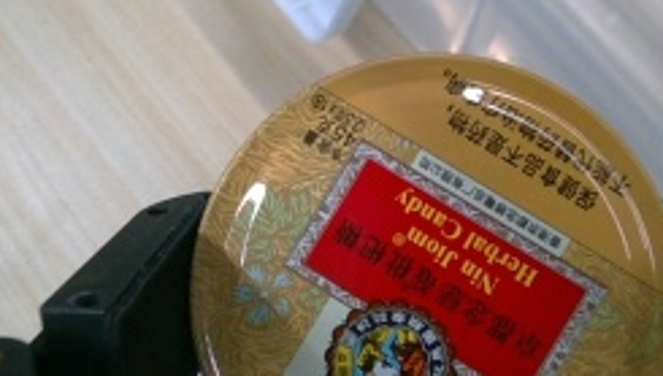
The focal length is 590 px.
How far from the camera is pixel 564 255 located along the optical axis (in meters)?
0.077

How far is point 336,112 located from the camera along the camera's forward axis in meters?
0.082

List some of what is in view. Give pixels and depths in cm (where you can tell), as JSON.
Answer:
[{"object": "clear box", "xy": [658, 33]}, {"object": "round tin", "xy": [439, 293], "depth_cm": 7.8}]

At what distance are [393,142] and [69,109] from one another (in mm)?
198

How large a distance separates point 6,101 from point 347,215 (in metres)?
0.214

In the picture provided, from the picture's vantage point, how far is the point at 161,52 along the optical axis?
242 millimetres

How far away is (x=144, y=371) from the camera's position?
7.3cm

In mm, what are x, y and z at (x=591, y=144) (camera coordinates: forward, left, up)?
(78, -35, 6)

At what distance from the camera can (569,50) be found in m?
0.231

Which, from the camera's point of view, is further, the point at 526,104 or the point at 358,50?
the point at 358,50

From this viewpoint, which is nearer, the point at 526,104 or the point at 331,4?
the point at 526,104

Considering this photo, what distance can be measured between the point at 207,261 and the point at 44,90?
19.4 centimetres

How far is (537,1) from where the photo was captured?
23.6 cm

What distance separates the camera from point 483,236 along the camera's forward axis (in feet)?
0.257

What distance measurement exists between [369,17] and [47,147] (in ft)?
0.455

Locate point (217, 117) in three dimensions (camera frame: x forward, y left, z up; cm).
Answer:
(23.6, 4.5, 2.8)

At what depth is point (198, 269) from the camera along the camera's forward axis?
0.084 meters
